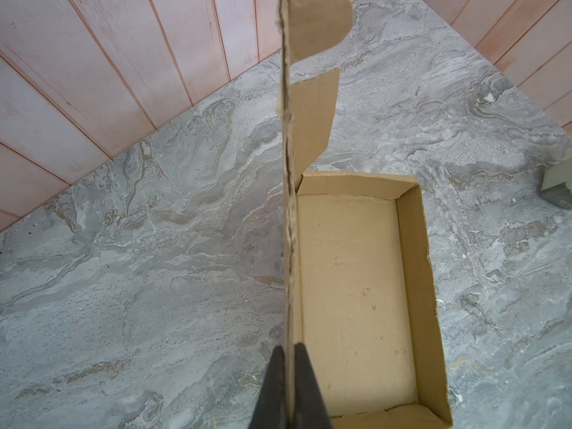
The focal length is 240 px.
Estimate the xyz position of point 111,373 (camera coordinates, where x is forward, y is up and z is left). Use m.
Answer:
(0.290, -0.181, 0.213)

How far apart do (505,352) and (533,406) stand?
0.224ft

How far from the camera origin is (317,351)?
0.300 metres

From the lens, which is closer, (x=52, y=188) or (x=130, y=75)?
(x=130, y=75)

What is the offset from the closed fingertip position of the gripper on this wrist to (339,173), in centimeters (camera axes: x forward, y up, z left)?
(21.0, 10.1, -6.7)

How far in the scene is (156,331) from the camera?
1.002 ft

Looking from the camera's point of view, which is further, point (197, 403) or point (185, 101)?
point (185, 101)

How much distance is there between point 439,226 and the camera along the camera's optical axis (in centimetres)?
37.9

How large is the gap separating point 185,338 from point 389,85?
0.506m

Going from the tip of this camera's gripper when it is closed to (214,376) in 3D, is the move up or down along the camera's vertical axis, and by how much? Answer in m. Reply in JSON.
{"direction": "down", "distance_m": 0.137}

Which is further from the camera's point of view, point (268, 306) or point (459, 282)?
point (459, 282)

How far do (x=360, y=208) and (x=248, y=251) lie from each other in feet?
0.561

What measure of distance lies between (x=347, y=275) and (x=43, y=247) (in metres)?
0.407

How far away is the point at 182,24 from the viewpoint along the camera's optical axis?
0.309 m

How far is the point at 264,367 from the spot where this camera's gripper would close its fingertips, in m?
0.250

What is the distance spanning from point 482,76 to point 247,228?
530 millimetres

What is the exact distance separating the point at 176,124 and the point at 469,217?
49.1cm

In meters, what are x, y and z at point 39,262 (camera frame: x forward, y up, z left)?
(0.316, -0.058, 0.322)

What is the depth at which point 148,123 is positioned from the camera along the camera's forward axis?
37.3 cm

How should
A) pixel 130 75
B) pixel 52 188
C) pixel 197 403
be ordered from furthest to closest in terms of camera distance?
1. pixel 52 188
2. pixel 130 75
3. pixel 197 403

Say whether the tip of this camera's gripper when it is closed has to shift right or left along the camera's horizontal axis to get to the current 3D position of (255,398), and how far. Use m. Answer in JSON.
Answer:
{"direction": "left", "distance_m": 0.038}

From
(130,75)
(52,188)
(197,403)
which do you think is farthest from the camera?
(52,188)

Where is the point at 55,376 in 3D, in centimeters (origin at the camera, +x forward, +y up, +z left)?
(28.4, -18.1, 27.4)

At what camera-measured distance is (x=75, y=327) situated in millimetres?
299

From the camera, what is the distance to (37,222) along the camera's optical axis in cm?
32.8

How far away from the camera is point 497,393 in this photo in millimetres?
320

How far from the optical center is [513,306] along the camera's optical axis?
0.355 metres
